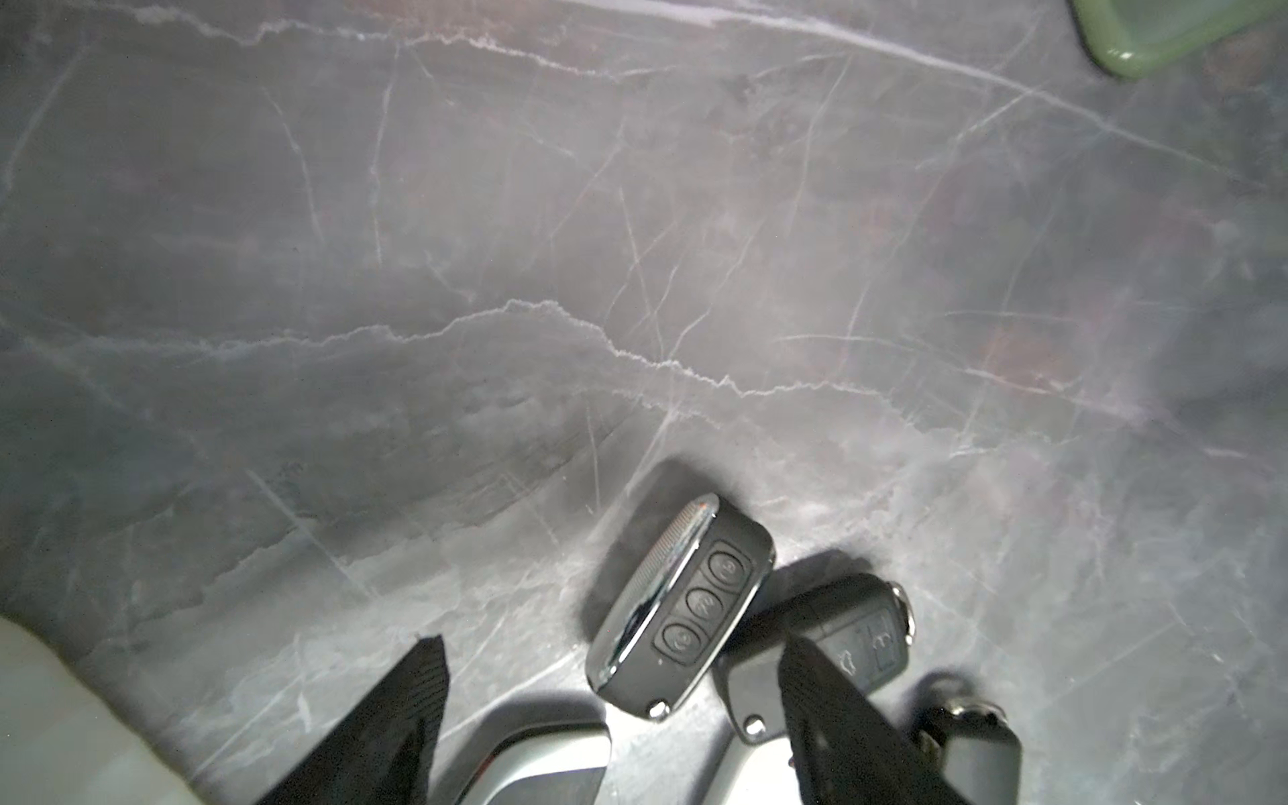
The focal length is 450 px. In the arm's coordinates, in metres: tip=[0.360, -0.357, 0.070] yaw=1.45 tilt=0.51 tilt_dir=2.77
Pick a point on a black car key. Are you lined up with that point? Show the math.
Black car key: at (677, 610)
Going straight down, the gripper lands at: (602, 572)
Gap right in the picture ≈ 0.022 m
Gap up in the picture ≈ -0.007 m
Picture right, in the arm's axes = (cos(yaw), sin(yaw)) = (cos(1.45), sin(1.45)) = (0.121, 0.993)
Picture up, in the arm's axes = (-sin(yaw), cos(yaw)) = (-0.993, 0.121)
Move = gap right × picture right + gap up × picture up = 0.022 × (0.121, 0.993) + (-0.007) × (-0.993, 0.121) = (0.010, 0.021) m
New position = tip + move = (0.360, -0.357) + (0.010, 0.021) = (0.370, -0.336) m
Distance to move = √(0.010² + 0.021²) = 0.023 m
Lined up (within 0.02 m)? 0.023 ≥ 0.02, so no
